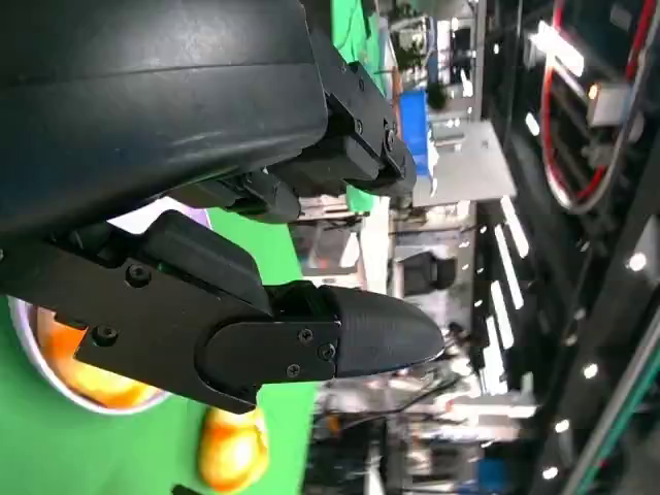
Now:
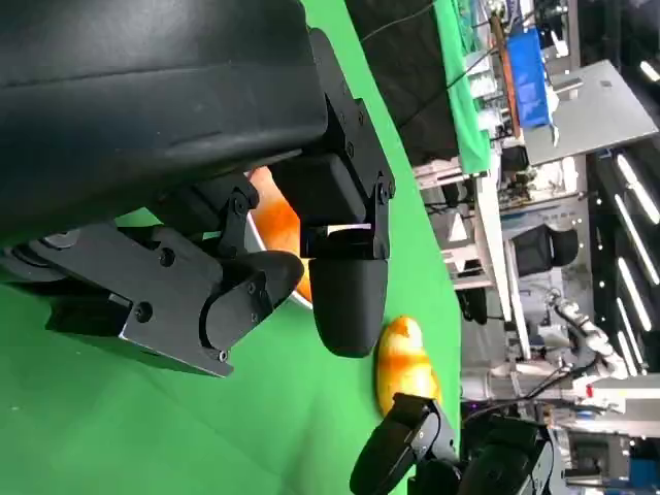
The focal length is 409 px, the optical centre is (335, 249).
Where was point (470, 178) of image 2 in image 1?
[355, 215]
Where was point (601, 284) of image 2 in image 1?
[478, 303]
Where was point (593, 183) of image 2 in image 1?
[481, 211]
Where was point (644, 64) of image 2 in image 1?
[528, 118]
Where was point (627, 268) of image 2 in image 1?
[500, 291]
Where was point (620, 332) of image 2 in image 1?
[486, 348]
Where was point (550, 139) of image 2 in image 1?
[429, 189]
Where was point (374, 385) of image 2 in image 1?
[197, 449]
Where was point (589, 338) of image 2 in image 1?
[452, 361]
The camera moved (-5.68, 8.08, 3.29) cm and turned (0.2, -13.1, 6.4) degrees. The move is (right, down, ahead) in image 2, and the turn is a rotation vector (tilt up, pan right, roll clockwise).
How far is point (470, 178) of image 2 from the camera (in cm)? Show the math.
Same point in image 1: (355, 215)
Lens distortion: small
Corrected for the turn = (355, 215) rotated by (-0.2, 13.1, -6.4) degrees = (447, 208)
Shift in y = 208 − 178 = 30 px
Pixels from centre = 208 − 249 = -41 px
Depth = (focal length × move down − pixels from centre × move ahead) ÷ shift = (409 × 8.08 − (-41) × 3.29) ÷ 30 = (3304.72 − (-134.89)) ÷ 30 = 3439.61 ÷ 30 = 114.7 cm
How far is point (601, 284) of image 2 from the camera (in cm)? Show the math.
Same point in image 1: (478, 303)
Lens distortion: small
Corrected for the turn = (478, 303) rotated by (-0.2, 13.1, -6.4) degrees = (600, 287)
Shift in y = 287 − 284 = 3 px, too small to triangulate
Depth by eye ≈ 534.6 cm
